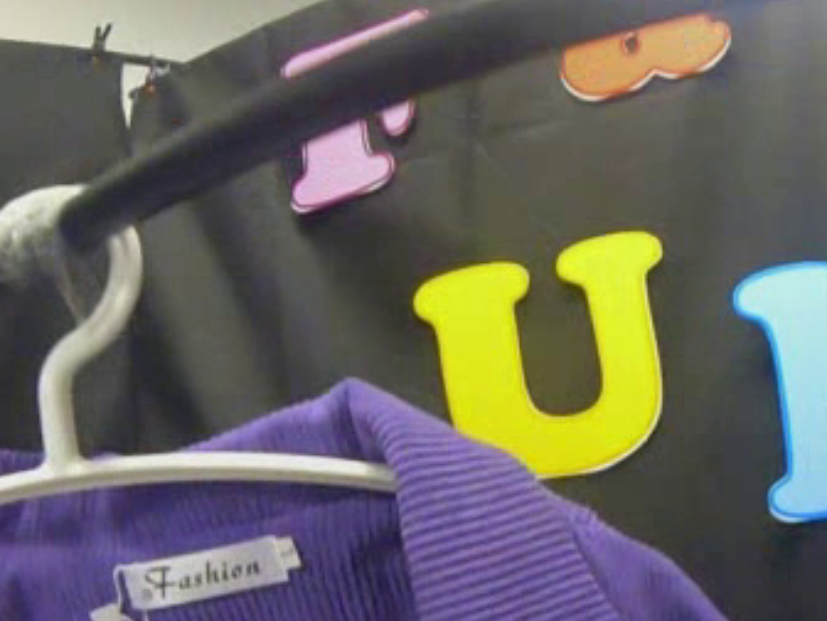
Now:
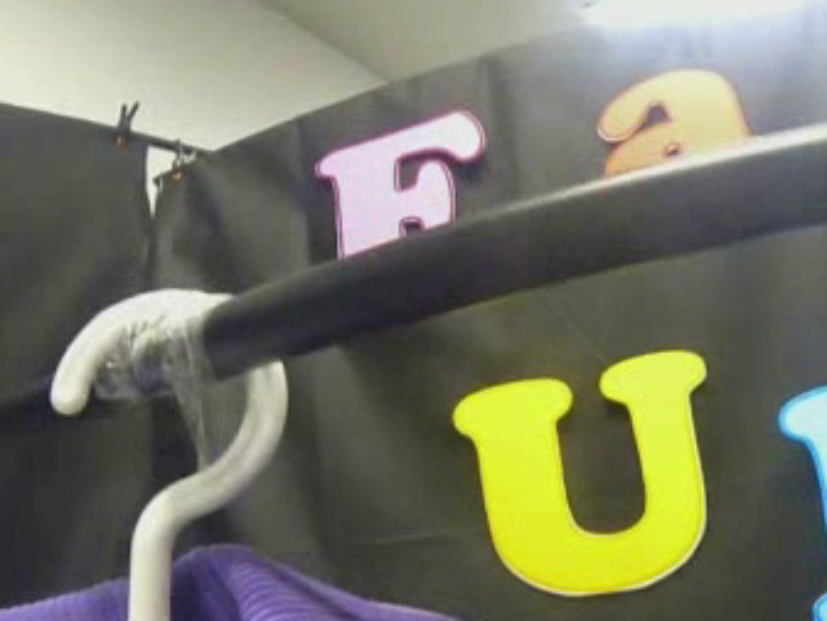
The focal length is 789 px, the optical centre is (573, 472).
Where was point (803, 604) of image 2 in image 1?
[759, 491]
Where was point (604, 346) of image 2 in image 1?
[561, 227]
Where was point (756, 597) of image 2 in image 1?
[712, 482]
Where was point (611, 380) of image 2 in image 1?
[568, 262]
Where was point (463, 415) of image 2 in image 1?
[424, 299]
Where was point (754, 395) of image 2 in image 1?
[710, 275]
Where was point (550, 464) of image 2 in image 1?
[508, 346]
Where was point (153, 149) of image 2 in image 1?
[127, 65]
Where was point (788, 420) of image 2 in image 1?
[744, 299]
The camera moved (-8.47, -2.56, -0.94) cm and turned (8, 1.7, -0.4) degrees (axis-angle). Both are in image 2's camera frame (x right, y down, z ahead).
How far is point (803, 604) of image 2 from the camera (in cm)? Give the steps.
Same point in image 1: (759, 491)
Lens distortion: too large to triangulate
Estimated depth ~ 87.6 cm
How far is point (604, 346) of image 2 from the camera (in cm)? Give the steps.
Same point in image 1: (561, 227)
Lens distortion: too large to triangulate
Estimated depth ~ 101.0 cm
